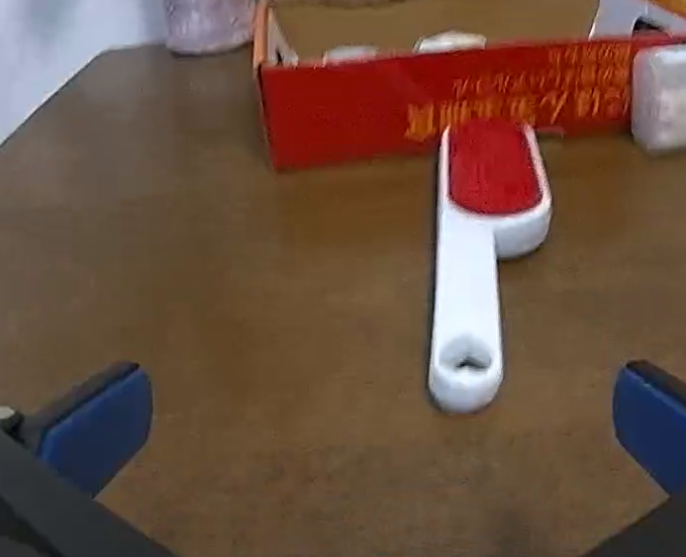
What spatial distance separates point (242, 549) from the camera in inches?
8.64

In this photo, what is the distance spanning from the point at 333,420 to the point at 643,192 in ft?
0.780

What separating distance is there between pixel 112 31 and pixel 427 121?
0.560m

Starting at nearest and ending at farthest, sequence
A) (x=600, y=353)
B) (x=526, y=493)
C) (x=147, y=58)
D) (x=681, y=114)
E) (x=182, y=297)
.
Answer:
(x=526, y=493) → (x=600, y=353) → (x=182, y=297) → (x=681, y=114) → (x=147, y=58)

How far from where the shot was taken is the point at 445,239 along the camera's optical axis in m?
0.327

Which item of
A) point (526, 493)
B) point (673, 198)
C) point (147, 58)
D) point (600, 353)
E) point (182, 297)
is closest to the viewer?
point (526, 493)

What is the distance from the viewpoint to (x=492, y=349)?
0.266 m

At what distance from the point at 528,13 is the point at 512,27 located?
0.020 m

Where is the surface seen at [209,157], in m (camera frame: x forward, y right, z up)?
(0.493, -0.091, 0.081)

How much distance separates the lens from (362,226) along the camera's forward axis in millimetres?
394

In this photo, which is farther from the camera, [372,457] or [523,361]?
[523,361]

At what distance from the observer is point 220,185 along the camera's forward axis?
0.452 metres

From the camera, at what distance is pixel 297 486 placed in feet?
0.794

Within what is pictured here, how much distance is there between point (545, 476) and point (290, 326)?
133 mm

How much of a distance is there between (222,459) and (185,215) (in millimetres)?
201

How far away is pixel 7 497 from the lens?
76mm

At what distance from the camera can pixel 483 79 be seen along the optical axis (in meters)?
0.437

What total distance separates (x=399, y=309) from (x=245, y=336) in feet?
0.224

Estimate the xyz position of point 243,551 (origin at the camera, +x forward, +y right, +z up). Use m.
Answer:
(0.219, -0.031, -0.086)

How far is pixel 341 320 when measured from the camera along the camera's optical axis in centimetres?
32.1

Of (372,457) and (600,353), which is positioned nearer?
(372,457)

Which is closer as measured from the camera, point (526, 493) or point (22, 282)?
point (526, 493)

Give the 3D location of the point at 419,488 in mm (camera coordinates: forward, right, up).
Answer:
(235, 24, -69)
